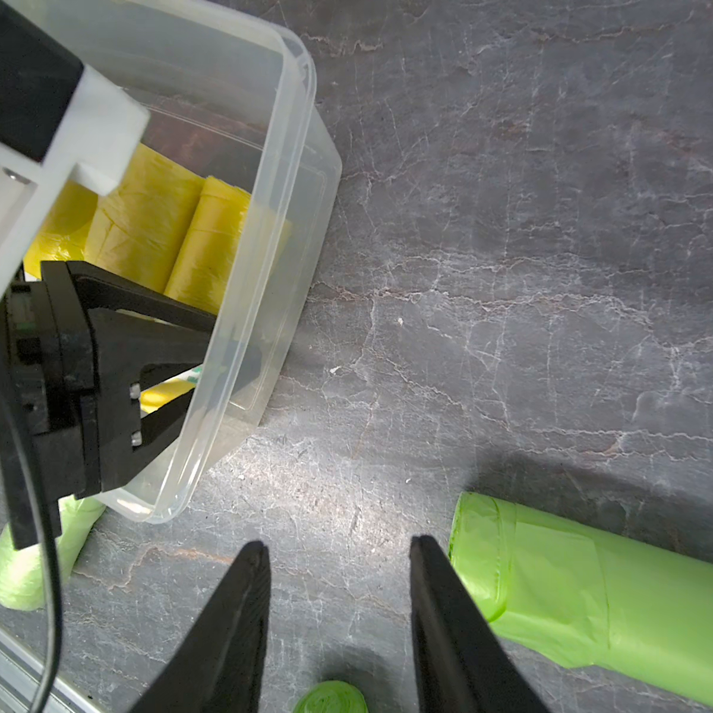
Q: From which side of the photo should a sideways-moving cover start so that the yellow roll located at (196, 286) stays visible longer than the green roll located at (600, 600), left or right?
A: Right.
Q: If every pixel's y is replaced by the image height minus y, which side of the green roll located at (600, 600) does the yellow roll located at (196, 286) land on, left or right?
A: Left.
